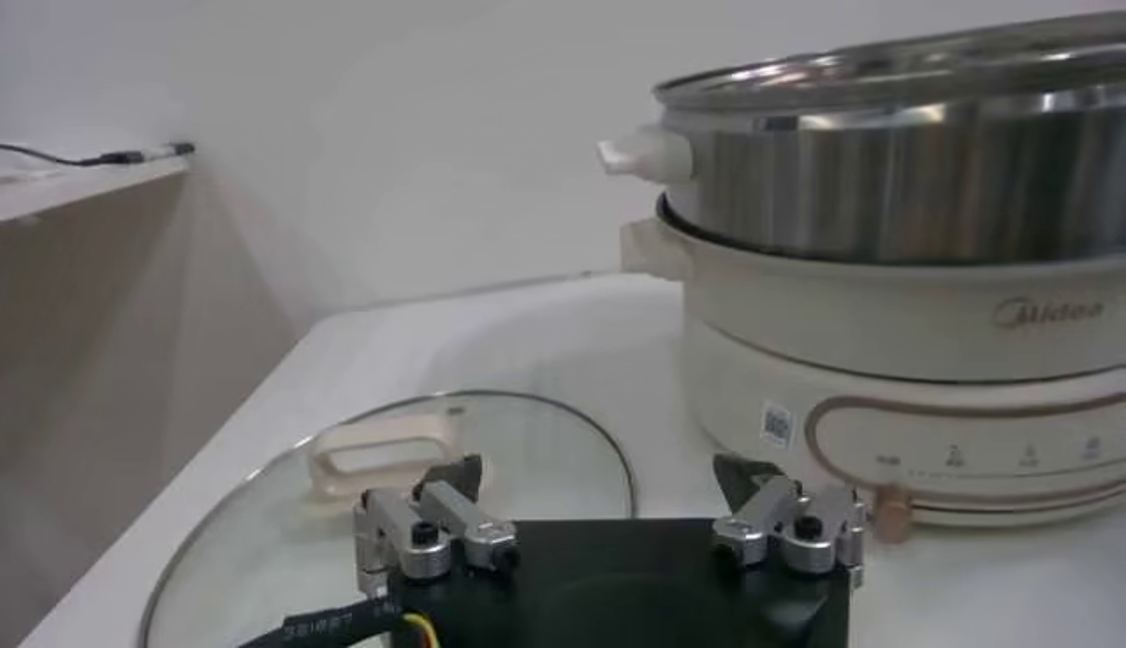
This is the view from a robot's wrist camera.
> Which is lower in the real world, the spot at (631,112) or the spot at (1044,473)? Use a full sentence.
Of the spot at (631,112) and the spot at (1044,473), the spot at (1044,473) is lower.
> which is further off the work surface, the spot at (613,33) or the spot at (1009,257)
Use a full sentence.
Of the spot at (613,33) and the spot at (1009,257), the spot at (613,33) is higher.
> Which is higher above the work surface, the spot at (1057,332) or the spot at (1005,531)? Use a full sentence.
The one that's higher is the spot at (1057,332).
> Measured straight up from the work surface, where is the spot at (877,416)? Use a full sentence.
Measured up from the work surface, the spot at (877,416) is at 2.7 inches.
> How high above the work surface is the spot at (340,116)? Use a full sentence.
Measured up from the work surface, the spot at (340,116) is at 8.5 inches.
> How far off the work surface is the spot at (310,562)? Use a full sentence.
The spot at (310,562) is 0.0 inches above the work surface.
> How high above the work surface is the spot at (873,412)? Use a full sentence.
The spot at (873,412) is 2.8 inches above the work surface.
